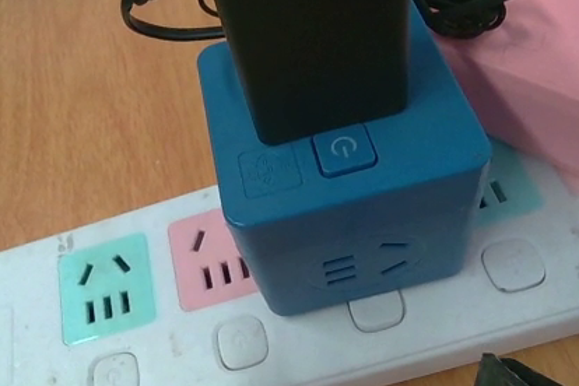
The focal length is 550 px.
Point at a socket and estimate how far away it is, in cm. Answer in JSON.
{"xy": [106, 283], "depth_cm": 19.0}
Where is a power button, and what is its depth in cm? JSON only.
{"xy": [346, 150], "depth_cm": 12.2}
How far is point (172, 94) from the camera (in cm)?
26.7
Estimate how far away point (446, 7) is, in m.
0.155
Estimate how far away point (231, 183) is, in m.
0.125
